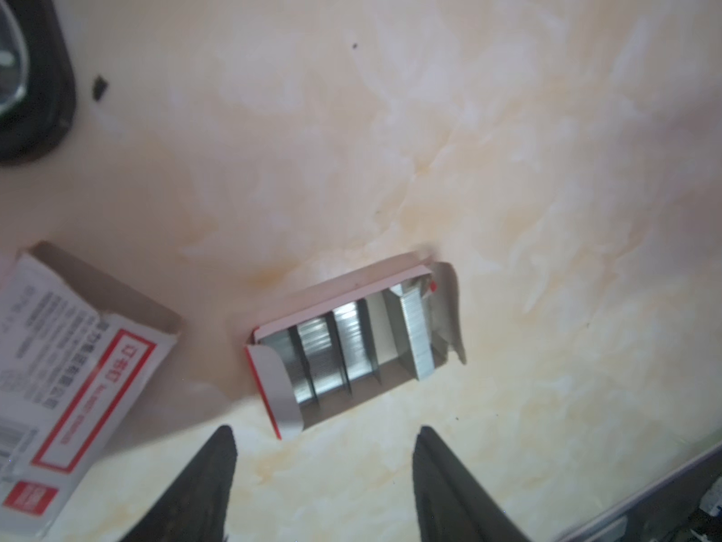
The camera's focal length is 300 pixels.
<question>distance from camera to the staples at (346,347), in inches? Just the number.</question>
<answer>4.6</answer>
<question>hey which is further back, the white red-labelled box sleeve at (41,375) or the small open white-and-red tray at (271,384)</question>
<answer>small open white-and-red tray</answer>
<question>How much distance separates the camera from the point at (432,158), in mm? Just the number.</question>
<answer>110</answer>
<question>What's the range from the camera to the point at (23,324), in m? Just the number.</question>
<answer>0.062</answer>
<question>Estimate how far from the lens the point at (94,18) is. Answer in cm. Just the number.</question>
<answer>6.2</answer>
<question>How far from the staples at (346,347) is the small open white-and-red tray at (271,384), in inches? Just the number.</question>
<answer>1.2</answer>
